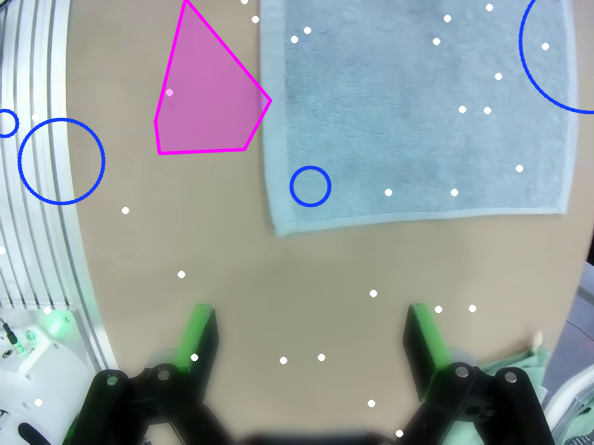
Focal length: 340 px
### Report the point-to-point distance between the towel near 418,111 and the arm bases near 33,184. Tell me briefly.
Just about 45.6 cm.

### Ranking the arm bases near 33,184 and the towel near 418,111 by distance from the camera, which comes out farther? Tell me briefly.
The arm bases.

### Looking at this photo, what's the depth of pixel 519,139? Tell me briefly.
Around 27.3 cm.

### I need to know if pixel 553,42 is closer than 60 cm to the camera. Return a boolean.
true

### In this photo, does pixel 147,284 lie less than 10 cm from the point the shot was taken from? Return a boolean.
false

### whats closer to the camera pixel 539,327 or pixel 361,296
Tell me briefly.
The nearer one is pixel 361,296.

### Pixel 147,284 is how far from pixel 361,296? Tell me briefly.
18.8 cm or so.

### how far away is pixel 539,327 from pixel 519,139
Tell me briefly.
Around 27.4 cm.

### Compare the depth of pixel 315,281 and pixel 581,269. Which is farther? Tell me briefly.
That would be pixel 581,269.

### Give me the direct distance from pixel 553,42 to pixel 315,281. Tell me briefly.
roughly 36.2 cm

